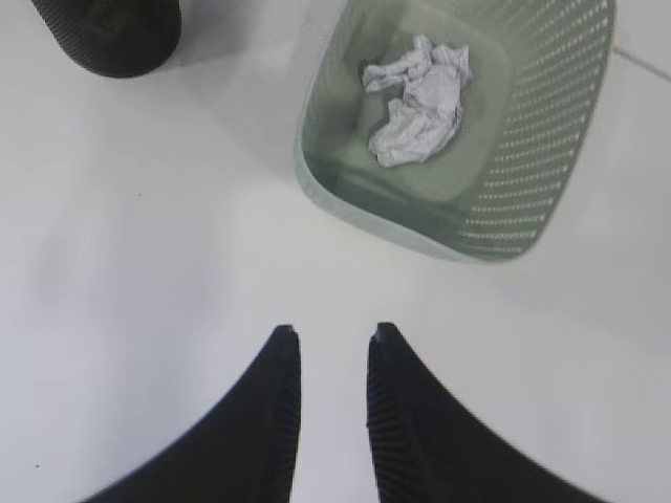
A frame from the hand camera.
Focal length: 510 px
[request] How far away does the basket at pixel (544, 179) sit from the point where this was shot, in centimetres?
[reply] about 30.8 centimetres
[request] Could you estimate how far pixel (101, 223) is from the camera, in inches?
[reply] about 12.6 inches
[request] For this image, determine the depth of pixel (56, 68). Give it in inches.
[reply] about 12.8 inches
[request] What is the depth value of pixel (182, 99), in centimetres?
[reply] about 34.0 centimetres
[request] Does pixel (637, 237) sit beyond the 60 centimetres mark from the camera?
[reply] nope
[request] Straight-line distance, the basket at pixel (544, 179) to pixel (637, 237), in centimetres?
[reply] about 14.3 centimetres
